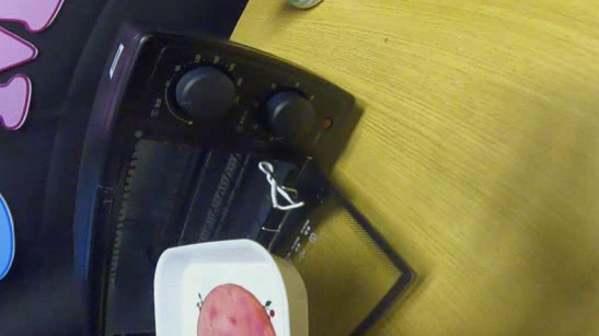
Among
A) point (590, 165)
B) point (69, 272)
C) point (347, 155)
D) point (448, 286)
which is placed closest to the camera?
point (590, 165)

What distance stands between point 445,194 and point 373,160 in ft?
0.249

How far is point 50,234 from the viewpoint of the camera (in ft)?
2.076

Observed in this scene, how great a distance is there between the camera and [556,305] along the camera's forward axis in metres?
0.155

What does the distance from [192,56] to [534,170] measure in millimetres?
221

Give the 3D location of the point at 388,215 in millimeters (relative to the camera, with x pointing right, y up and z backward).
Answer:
(70, -41, -274)

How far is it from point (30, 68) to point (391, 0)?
61.0 centimetres

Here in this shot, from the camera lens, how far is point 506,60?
0.694 ft

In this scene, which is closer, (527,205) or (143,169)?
(527,205)

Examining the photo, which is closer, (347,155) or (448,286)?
(448,286)

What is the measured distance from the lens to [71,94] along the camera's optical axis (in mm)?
574

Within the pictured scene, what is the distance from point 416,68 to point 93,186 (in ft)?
0.883

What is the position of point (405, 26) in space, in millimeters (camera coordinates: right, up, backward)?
(91, 148, -289)

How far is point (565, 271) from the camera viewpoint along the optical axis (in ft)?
0.516

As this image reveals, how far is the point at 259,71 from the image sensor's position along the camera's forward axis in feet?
0.777

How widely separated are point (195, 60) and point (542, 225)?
23.9 centimetres

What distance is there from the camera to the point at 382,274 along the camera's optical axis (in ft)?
0.856

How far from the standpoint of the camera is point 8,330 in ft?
1.971

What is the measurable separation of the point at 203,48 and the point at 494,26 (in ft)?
0.668

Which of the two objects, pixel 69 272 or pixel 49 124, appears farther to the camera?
pixel 69 272

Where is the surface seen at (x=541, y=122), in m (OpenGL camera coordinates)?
(0.149, 0.041, -0.187)

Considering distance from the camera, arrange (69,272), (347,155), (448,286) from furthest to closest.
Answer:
(69,272)
(347,155)
(448,286)

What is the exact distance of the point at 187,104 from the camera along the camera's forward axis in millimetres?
212
